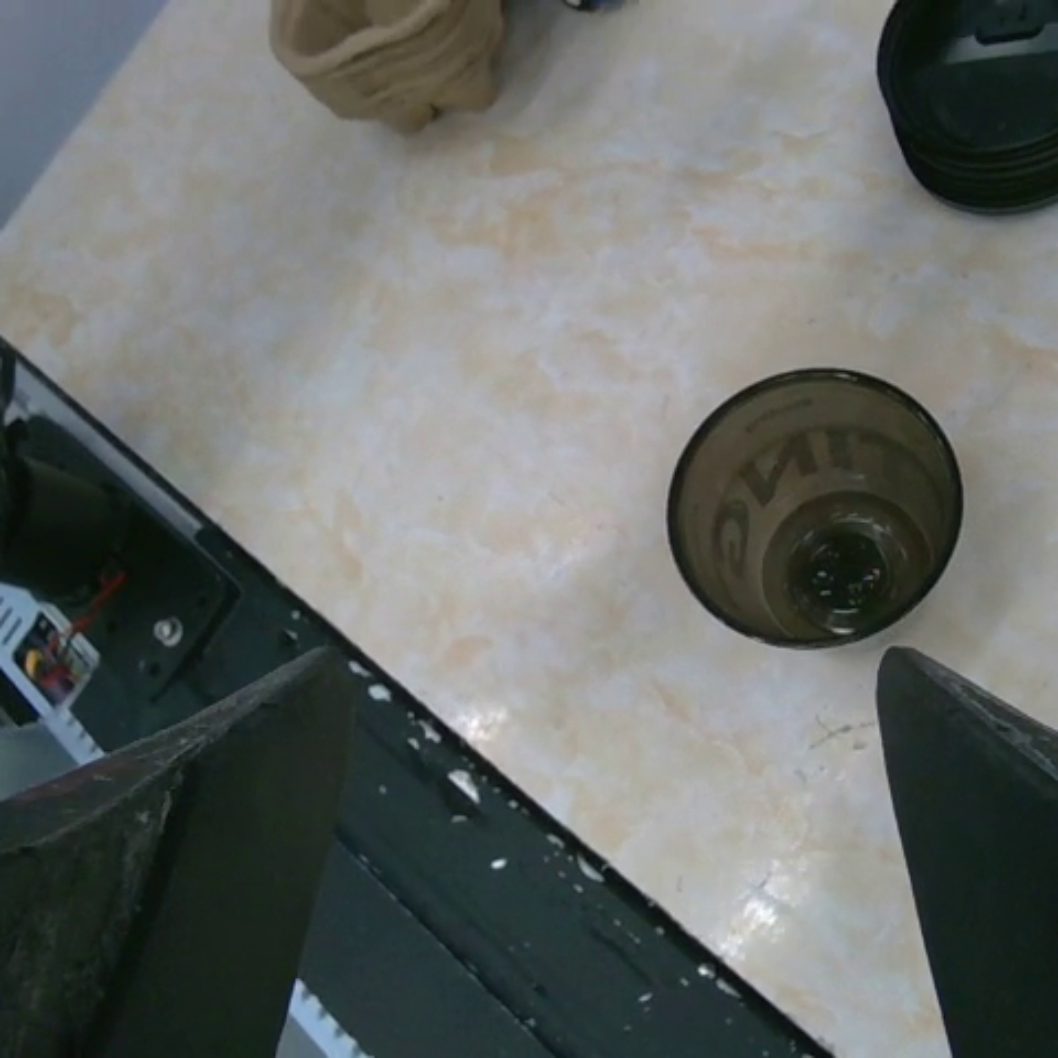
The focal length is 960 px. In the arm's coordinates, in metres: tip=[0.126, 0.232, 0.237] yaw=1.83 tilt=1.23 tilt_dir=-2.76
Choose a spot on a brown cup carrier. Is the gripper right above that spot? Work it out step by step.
Brown cup carrier: pixel (389, 56)
Where the gripper would land: (829, 783)
Offset right in the image ≈ -0.167 m
Offset up in the image ≈ 0.322 m
Image right, in the arm's axes = (cos(yaw), sin(yaw)) = (cos(1.83), sin(1.83)) = (-0.256, 0.967)
Image up, in the arm's axes = (-sin(yaw), cos(yaw)) = (-0.967, -0.256)
Move = offset right · image right + offset up · image up = -0.167 · (-0.256, 0.967) + 0.322 · (-0.967, -0.256) = (-0.269, -0.244) m
Target = tip + move = (0.126, 0.232) + (-0.269, -0.244) = (-0.143, -0.012) m
Length of the move = √((-0.269)² + (-0.244)²) = 0.363 m
Lined up (within 0.02 m)? 0.363 ≥ 0.02, so no
